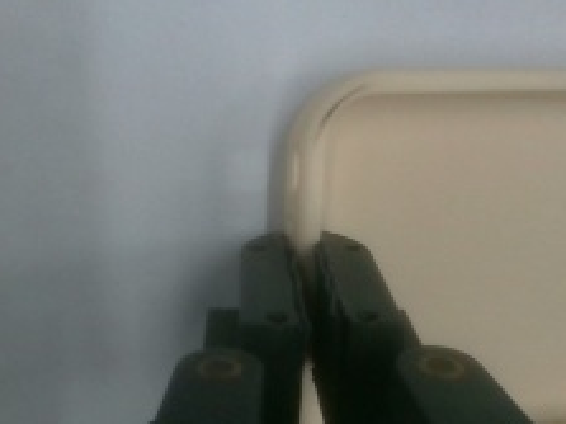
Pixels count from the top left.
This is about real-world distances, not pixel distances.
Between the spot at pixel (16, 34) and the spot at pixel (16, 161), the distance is 2 cm.
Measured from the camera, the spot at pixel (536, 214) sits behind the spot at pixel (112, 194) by 3 cm.
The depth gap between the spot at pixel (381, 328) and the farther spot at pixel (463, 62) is 5 cm.
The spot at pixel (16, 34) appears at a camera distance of 9 cm.
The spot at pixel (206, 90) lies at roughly 10 cm from the camera.
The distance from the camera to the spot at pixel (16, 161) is 9 cm.
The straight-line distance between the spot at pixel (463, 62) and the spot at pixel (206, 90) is 5 cm.
